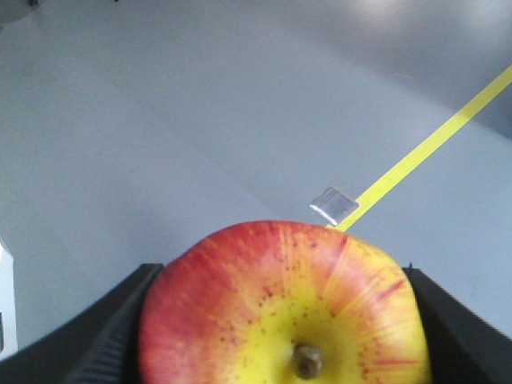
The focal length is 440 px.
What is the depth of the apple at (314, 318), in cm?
9.8
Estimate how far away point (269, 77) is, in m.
1.843
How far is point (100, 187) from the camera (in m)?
1.515
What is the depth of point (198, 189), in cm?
147.9
